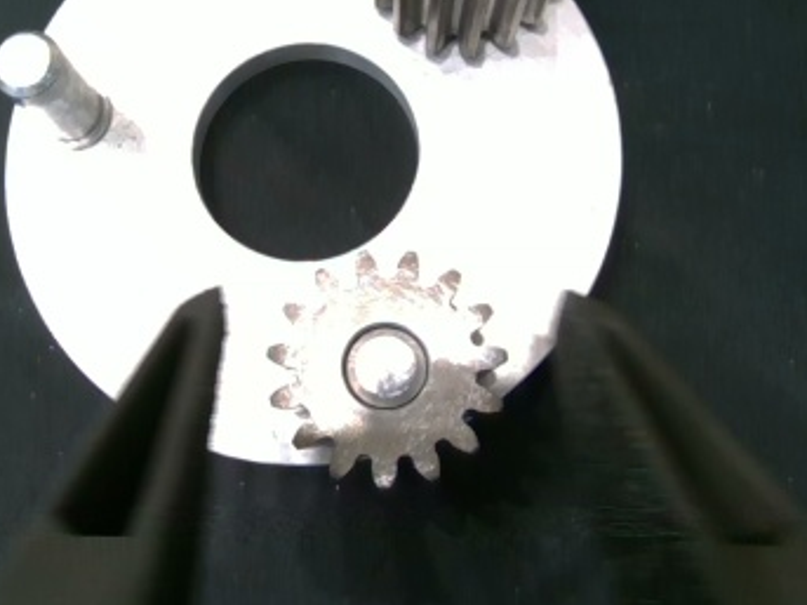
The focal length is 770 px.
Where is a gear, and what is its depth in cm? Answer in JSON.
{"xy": [387, 358], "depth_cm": 13.7}
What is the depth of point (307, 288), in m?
0.17
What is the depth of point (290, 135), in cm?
18.0
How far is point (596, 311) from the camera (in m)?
0.12
